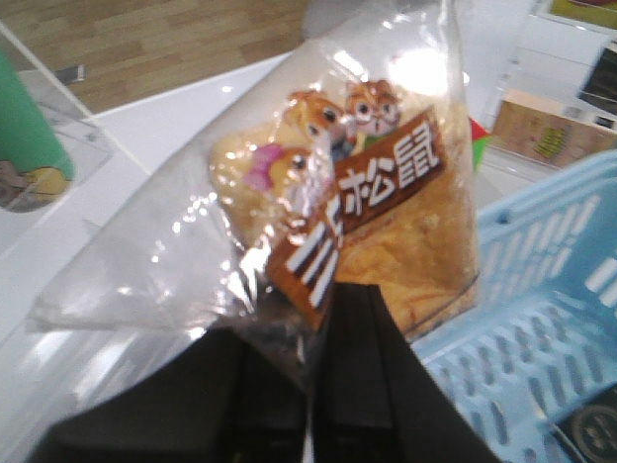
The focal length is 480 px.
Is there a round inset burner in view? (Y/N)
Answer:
N
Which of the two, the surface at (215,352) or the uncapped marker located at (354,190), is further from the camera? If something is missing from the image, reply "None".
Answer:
None
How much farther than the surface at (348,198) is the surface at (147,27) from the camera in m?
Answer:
2.146 meters
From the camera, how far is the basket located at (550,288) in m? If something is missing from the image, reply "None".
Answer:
0.507 meters
